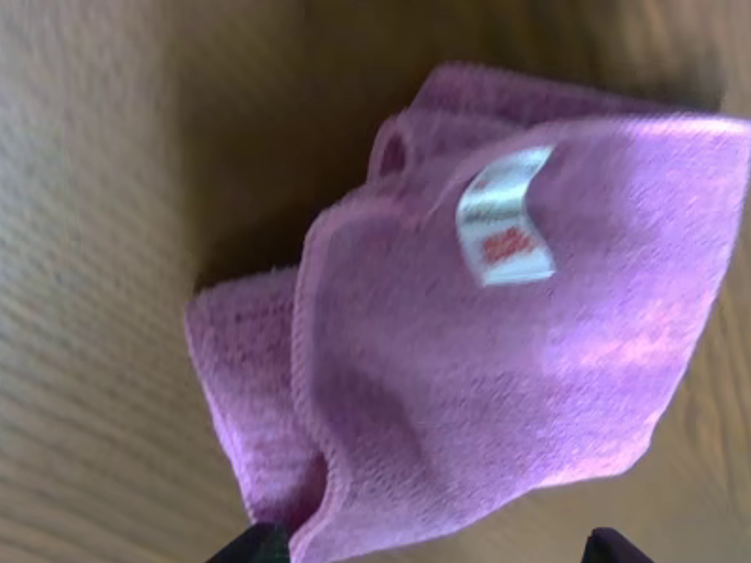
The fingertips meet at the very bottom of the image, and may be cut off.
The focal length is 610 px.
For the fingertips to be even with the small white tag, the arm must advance 70 mm.
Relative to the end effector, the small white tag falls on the right.
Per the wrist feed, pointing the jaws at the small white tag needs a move up.
